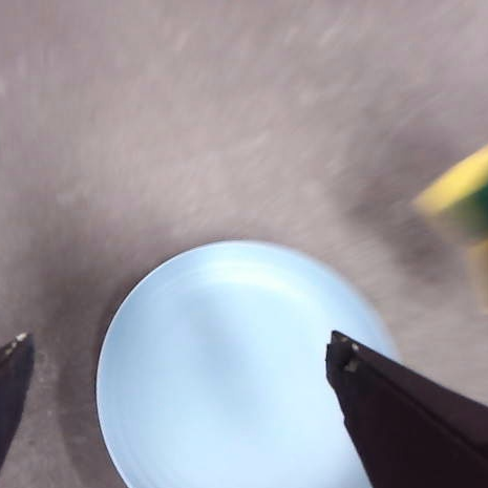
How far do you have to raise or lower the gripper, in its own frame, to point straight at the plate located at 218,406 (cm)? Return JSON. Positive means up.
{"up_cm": -13.7}
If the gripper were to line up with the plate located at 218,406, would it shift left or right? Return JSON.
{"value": "right"}
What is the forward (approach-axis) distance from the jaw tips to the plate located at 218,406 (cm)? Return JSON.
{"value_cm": 14.8}
